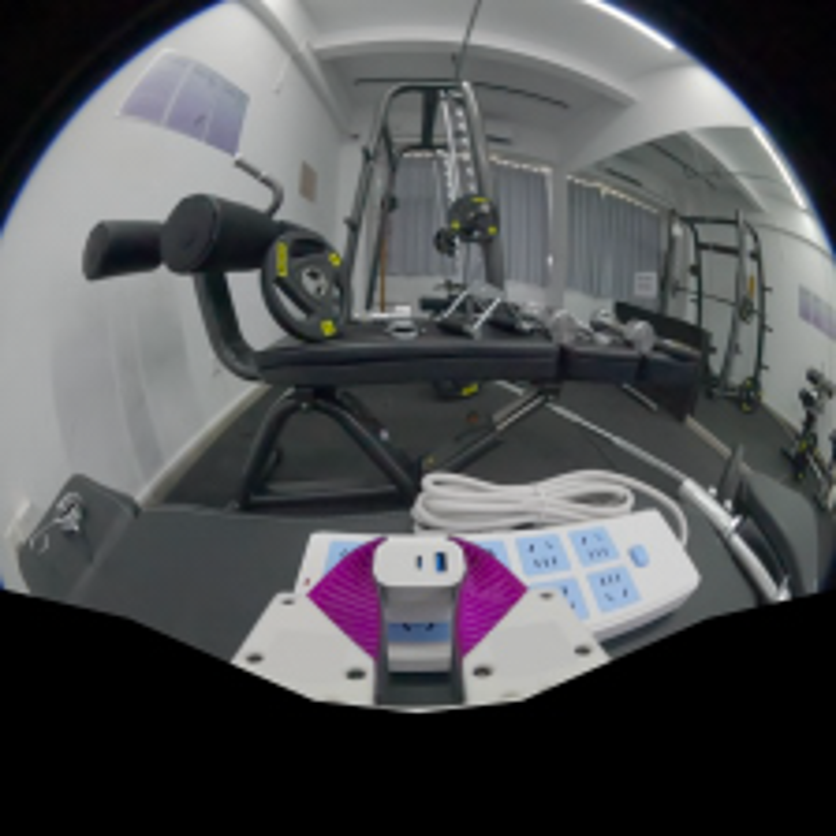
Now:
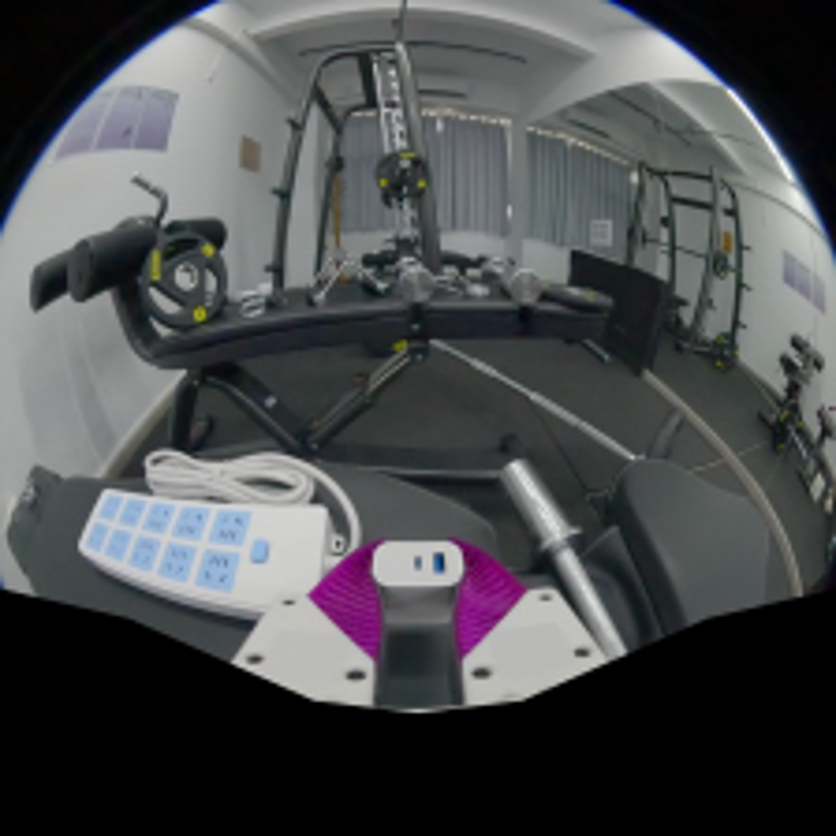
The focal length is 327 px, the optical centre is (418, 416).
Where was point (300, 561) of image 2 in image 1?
[667, 552]
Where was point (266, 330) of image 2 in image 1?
[419, 355]
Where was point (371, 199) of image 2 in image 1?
[418, 243]
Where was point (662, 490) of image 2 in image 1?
[767, 490]
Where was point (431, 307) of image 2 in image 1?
[575, 351]
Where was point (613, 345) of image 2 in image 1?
[658, 393]
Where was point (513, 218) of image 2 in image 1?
[553, 268]
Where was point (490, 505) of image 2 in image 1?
hidden
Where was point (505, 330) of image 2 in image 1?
[628, 375]
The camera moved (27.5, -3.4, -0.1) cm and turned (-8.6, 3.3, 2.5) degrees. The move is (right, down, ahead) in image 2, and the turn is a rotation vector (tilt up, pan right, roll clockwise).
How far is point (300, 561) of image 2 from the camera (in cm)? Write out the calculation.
Match in image 1: (667, 552)
Lens distortion: too large to triangulate
Depth ≈ 20.7 cm
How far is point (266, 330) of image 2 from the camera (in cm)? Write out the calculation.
Match in image 1: (419, 355)
Lens distortion: too large to triangulate
Depth ≈ 58.9 cm
